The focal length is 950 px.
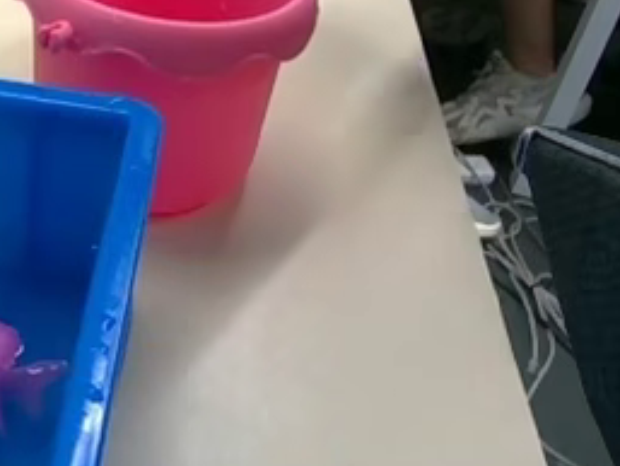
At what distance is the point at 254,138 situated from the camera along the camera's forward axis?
1.240 ft

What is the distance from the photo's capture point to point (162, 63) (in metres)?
0.318

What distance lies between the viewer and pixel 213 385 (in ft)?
1.068

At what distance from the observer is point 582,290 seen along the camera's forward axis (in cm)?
9.7

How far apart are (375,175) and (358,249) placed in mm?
54

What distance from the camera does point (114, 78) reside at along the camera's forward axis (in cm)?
32.4

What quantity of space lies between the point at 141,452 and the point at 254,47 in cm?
13.7

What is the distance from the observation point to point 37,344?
30.5 cm

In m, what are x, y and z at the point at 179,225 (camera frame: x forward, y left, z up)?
(0.385, 0.055, 0.003)

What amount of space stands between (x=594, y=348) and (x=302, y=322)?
26.7cm

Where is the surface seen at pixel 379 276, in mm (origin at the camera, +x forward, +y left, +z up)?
(389, -25, -16)

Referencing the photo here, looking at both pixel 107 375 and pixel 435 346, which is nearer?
pixel 107 375

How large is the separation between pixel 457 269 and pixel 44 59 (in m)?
0.186

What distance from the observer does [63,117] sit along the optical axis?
11.48 inches

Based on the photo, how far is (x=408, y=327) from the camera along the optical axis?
370mm

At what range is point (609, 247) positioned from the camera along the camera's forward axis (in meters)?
0.091

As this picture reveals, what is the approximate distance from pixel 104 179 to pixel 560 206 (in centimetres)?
22.3

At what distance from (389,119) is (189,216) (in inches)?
5.09

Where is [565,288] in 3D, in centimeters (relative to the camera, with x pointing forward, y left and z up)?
(10.1, -2.5, -0.5)
